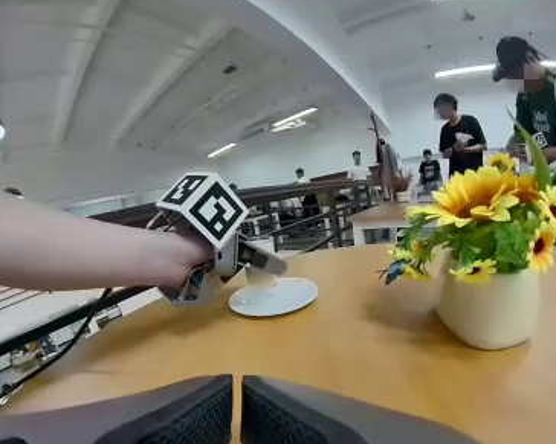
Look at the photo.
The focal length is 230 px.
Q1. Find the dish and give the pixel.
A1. (272, 296)

